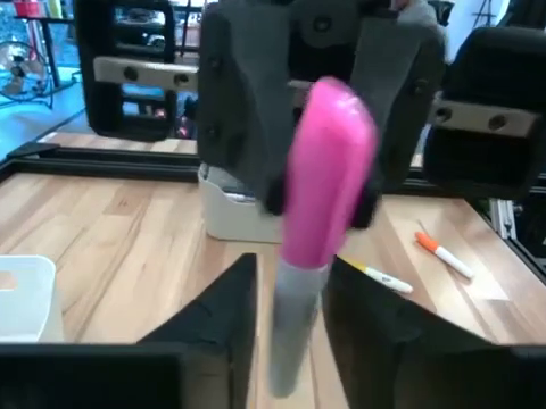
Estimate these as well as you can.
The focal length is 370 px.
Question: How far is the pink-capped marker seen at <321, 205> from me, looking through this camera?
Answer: Looks like 7.8 cm.

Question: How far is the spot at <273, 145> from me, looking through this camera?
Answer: Looks like 9.7 cm.

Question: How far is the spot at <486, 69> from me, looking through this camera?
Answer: Looks like 13.3 cm.

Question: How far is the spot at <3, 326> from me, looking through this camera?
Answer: Looks like 29.8 cm.

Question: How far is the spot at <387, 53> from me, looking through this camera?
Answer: Looks like 12.8 cm.

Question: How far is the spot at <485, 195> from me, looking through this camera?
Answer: Looks like 15.2 cm.

